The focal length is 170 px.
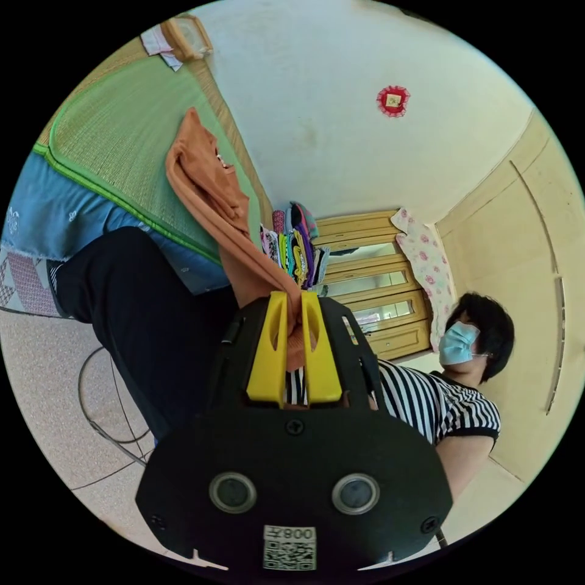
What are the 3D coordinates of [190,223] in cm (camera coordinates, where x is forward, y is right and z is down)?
(42.8, -31.1, -22.2)

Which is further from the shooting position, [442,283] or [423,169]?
[442,283]

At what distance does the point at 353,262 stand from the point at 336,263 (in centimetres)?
23.4

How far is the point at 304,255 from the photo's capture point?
1302 millimetres

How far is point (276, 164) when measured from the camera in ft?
4.408

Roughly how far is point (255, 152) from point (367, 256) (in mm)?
1928

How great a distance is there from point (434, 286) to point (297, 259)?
2.006m

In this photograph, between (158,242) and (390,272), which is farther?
(390,272)

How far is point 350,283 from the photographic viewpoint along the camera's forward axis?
2297 mm

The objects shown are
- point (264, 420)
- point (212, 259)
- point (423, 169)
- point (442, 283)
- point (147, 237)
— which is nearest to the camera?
point (264, 420)

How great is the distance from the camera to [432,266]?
1.979 m

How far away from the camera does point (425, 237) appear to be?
2.084 m

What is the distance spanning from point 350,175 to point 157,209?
6.535 feet

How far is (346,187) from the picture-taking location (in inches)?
70.79

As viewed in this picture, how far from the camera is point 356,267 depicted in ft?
7.401

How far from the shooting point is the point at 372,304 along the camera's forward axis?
2.181 m

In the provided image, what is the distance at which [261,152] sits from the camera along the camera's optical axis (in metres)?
1.167

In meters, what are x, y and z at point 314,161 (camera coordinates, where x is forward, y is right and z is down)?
(1.365, 0.201, -1.335)

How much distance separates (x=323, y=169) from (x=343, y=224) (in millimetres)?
1000

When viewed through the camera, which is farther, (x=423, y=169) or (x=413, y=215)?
(x=413, y=215)

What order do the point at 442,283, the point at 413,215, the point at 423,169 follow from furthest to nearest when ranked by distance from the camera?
the point at 413,215 → the point at 442,283 → the point at 423,169

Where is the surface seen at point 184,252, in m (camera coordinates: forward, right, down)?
(0.426, -0.317, -0.130)

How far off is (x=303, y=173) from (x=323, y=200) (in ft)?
1.993
